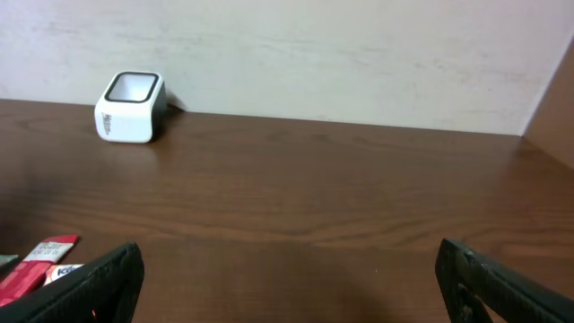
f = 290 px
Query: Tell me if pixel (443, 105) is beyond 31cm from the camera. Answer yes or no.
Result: yes
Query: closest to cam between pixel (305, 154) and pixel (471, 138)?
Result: pixel (305, 154)
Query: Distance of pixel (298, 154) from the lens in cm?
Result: 48.2cm
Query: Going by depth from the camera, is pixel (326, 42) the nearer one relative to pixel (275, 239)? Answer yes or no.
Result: no
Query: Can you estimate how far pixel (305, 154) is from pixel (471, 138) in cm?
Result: 36.4cm
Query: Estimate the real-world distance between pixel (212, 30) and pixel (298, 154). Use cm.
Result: 27.2cm
